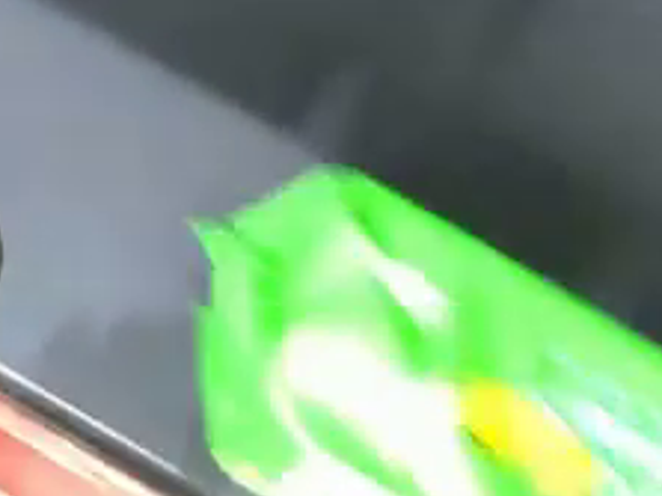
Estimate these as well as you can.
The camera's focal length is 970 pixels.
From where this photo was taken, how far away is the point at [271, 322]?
About 221 mm

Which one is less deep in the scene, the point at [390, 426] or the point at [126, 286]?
The point at [390, 426]

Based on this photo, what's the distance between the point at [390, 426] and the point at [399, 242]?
About 46 mm

